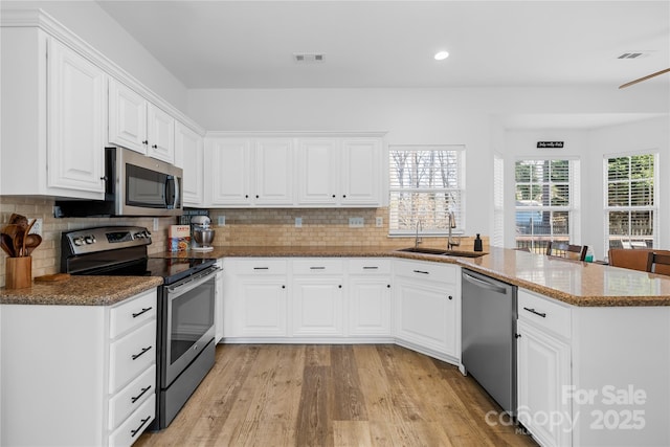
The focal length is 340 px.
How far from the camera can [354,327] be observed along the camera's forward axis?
10.8ft

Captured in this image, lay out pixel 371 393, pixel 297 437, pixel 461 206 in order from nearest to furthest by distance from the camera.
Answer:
pixel 297 437, pixel 371 393, pixel 461 206

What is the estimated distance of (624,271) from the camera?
2.18 m

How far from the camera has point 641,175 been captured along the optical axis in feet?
14.9

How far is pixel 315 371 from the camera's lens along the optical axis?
8.99ft

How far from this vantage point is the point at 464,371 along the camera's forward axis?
2.69m

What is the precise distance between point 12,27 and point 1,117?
0.41m

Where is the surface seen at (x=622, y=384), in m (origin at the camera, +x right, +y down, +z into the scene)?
(1.29, 0.73, 1.54)

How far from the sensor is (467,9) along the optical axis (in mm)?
2463

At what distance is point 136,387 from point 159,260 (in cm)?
122

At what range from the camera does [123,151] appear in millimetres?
2045

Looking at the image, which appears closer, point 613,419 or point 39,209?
point 613,419

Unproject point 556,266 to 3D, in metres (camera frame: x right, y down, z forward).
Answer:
(1.54, 0.30, 2.37)

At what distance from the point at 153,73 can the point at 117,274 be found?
6.62ft

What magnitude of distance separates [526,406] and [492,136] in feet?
10.2

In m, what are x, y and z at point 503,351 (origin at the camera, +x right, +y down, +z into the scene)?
(1.02, 0.77, 2.07)

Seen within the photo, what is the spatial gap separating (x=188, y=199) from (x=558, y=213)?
4974 mm

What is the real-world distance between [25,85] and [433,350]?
3.17 metres

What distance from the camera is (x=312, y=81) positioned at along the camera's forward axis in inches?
146

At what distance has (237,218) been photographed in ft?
12.9

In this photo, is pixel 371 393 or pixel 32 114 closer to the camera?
pixel 32 114

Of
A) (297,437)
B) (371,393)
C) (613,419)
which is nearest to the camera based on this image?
(613,419)
